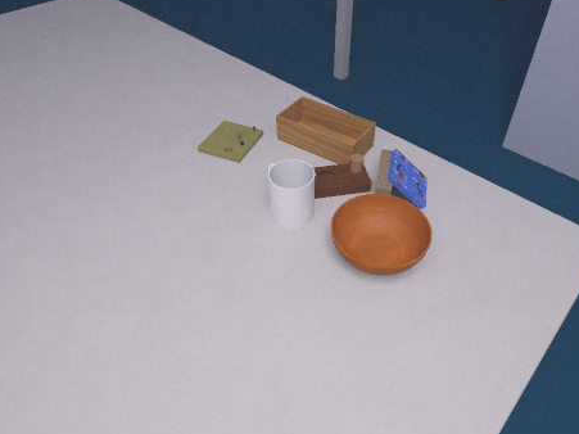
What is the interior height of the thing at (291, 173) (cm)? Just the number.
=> 10
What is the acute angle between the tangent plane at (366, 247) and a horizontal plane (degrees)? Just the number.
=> 1
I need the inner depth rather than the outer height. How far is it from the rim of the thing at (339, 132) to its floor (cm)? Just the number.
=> 6
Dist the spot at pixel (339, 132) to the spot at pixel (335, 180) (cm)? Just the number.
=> 20
